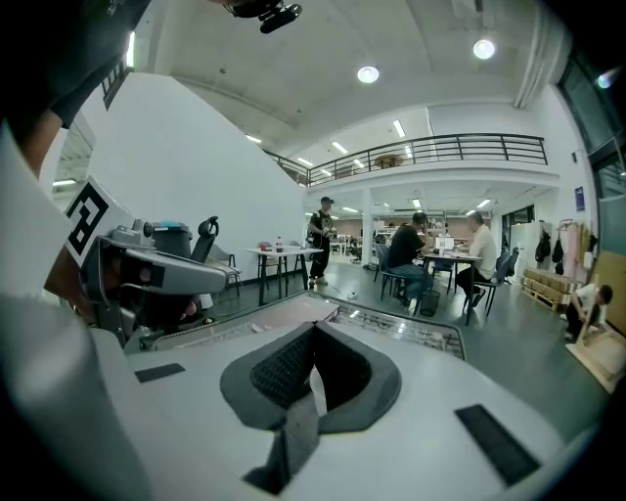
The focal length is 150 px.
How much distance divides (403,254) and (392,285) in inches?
29.41

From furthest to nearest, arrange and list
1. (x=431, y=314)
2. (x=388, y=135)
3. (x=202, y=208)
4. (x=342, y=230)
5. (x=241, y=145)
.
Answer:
(x=342, y=230) > (x=388, y=135) > (x=241, y=145) > (x=202, y=208) > (x=431, y=314)

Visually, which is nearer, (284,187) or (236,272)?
(236,272)

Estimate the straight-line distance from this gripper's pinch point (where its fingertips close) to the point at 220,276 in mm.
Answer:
103

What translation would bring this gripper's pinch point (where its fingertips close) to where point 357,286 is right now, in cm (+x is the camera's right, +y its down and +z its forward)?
(80.4, 61.3, 251.9)

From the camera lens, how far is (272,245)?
2832 millimetres

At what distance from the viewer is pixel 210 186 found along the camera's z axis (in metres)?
1.792

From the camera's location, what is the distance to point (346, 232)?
779.3 centimetres

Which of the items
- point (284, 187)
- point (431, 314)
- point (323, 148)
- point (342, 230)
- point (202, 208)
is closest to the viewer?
point (431, 314)

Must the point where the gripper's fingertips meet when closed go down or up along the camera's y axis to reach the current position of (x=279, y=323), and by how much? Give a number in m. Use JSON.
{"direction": "down", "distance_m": 0.147}

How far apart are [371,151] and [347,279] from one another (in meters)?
3.932

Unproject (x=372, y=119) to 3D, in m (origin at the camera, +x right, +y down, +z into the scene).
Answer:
(1.906, -4.298, 3.743)

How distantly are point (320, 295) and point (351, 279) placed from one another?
2.590 metres

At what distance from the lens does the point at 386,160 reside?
3834 mm

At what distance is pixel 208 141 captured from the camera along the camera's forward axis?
1.632 m

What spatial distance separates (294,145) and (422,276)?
699.2cm

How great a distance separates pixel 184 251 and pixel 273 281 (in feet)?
5.744

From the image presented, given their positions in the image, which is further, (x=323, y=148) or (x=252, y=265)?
(x=323, y=148)

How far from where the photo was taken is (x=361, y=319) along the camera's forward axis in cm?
44.0

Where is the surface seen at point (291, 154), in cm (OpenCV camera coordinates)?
(-106.5, -458.7, 628.3)

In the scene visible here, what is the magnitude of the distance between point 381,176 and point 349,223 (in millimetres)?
4169

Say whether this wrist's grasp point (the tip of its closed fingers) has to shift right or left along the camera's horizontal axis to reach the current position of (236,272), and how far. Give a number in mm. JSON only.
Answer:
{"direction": "left", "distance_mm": 877}

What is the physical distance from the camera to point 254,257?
8.269ft

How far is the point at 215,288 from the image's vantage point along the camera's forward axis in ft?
0.448

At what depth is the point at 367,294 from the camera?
224.7cm

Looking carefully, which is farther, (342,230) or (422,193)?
(342,230)

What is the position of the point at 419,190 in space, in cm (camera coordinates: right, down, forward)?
(303.4, -173.6, 358.3)
